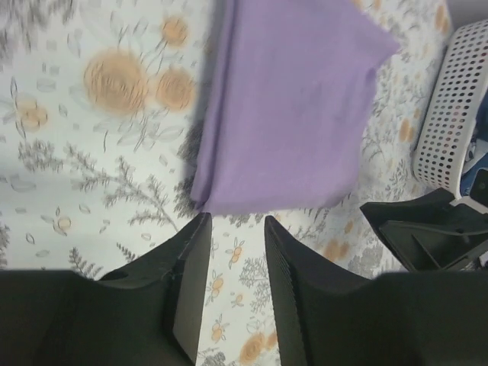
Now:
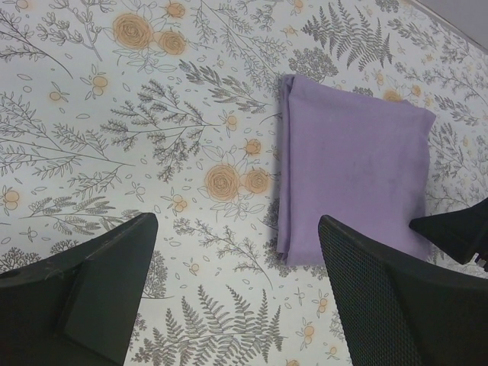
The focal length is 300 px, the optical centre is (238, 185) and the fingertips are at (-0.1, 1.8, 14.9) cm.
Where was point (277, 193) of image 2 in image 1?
[202, 114]
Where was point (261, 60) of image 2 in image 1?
out of view
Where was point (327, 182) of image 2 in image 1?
[269, 108]
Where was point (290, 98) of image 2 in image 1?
out of view
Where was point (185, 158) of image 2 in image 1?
[43, 25]
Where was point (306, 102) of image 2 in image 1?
out of view
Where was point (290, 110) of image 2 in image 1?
out of view
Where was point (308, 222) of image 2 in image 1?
[238, 163]
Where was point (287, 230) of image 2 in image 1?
[209, 172]
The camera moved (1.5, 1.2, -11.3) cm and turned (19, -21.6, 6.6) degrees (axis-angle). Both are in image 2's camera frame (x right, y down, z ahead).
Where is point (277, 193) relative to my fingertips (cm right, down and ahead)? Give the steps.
Same point in image 1: (202, 114)
Lens distortion: small
Without the rotation = (202, 114) rotated by (-19, 21.6, -6.6) degrees = (315, 213)
Parallax in x = 315 − 277 = 38 px
Pixels from centre = 315 − 238 = 77 px
Depth = (focal length × move right − pixels from centre × move ahead) / parallax = (300 × 1.5 − 77 × (-11.3)) / 38 = (450 − (-870.1)) / 38 = 1320.1 / 38 = 34.7 cm
Right of the camera = (x − centre x) × depth / focal length = (277 − 238) × 34.7 / 300 = 4.5 cm
Down from the camera = (y − centre y) × depth / focal length = (193 − 185) × 34.7 / 300 = 0.9 cm
From the fingertips = (right, down, depth) − fingertips = (4.5, 0.9, 34.7) − (-0.1, 1.8, 14.9) = (4.6, -0.9, 19.8) cm
Between the fingers? no
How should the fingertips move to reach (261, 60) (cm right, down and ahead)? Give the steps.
Same point in image 1: out of view, so can't triangulate
Estimated depth ≈ 35.8 cm
Right of the camera = (x − centre x) × depth / focal length = (261 − 238) × 35.8 / 300 = 2.7 cm
Down from the camera = (y − centre y) × depth / focal length = (60 − 185) × 35.8 / 300 = -14.9 cm
From the fingertips = (right, down, depth) − fingertips = (2.7, -14.9, 35.8) − (-0.1, 1.8, 14.9) = (2.8, -16.7, 20.9) cm
Between the fingers? no
